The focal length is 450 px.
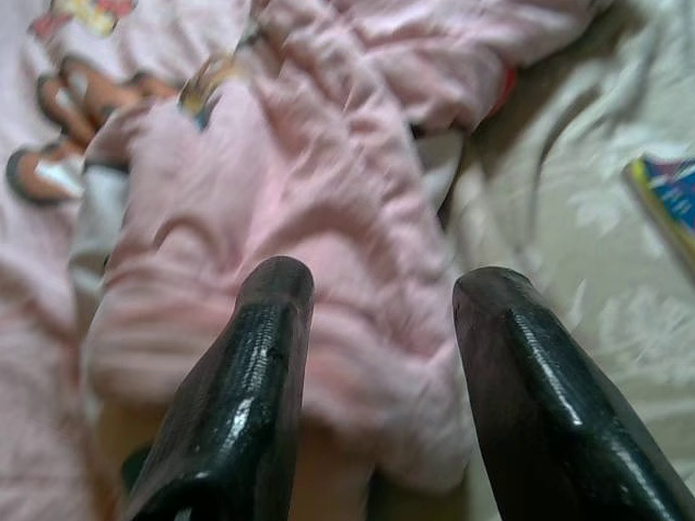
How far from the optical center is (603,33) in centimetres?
39.1

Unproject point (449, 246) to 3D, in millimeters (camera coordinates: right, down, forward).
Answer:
(57, -8, 248)

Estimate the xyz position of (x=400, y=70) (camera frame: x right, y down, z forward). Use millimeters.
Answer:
(33, -120, 277)

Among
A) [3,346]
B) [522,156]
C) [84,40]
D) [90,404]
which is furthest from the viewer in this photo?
[84,40]

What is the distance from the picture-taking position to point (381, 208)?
19.6 centimetres

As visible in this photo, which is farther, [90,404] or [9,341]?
[9,341]

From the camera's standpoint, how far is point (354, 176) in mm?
197

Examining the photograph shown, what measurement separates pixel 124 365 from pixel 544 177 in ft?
0.89

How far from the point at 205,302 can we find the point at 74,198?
0.606ft

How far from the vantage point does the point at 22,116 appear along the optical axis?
0.32 metres

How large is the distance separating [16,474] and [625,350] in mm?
282

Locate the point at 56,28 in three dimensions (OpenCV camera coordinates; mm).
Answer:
(-254, -202, 384)

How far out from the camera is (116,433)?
15.9 cm

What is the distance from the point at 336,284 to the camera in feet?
0.54

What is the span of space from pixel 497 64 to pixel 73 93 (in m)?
0.31

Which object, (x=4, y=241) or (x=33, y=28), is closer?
(x=4, y=241)

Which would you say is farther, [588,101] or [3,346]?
[588,101]

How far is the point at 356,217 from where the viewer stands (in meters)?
0.19

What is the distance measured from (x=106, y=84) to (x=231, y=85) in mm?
146

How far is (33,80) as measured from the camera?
1.122 feet

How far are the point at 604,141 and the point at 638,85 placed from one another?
0.278 feet

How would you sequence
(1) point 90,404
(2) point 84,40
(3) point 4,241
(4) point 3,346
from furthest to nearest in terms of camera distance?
(2) point 84,40
(3) point 4,241
(4) point 3,346
(1) point 90,404

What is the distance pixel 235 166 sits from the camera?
0.20 m
